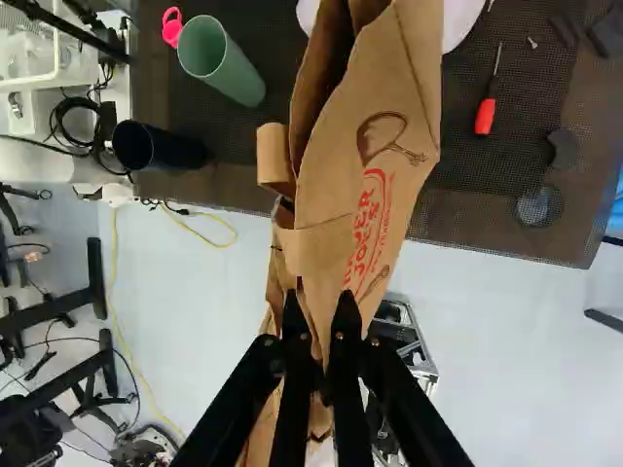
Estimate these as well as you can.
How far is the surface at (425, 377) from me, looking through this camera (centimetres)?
68.9 centimetres
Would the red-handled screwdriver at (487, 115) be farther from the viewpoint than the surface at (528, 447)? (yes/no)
No
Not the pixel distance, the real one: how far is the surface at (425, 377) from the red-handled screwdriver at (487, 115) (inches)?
27.4 inches
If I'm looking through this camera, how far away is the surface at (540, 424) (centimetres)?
117.0 centimetres
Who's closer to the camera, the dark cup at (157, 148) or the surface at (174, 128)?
The dark cup at (157, 148)
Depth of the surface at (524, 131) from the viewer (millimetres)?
438 millimetres
